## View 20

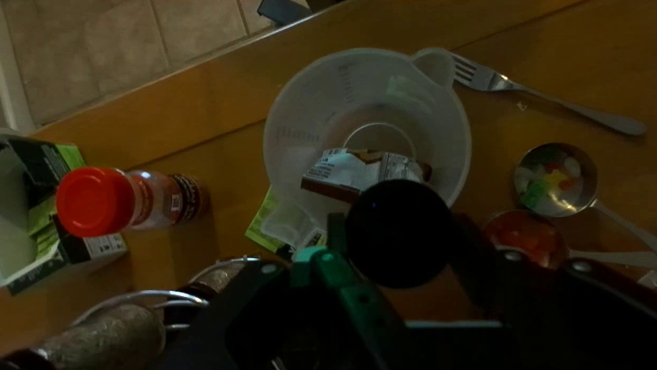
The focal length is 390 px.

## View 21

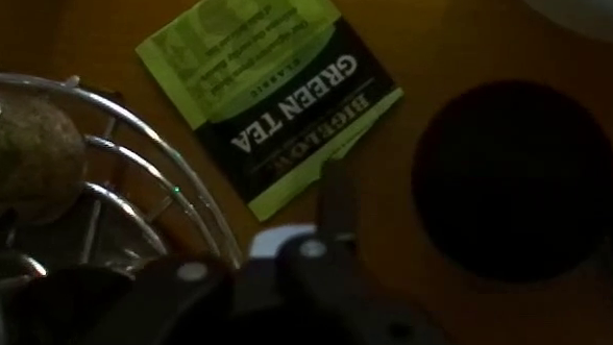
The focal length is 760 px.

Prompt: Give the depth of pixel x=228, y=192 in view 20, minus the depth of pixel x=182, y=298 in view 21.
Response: 11.5 in

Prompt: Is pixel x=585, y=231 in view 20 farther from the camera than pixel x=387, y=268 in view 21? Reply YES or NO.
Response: YES

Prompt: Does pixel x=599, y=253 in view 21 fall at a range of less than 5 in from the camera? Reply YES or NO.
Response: NO

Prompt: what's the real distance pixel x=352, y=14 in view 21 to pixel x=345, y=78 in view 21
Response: 0.9 in

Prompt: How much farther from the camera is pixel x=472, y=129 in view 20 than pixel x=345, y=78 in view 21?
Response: 3.7 in

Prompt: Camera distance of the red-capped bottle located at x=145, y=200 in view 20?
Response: 12.3 in

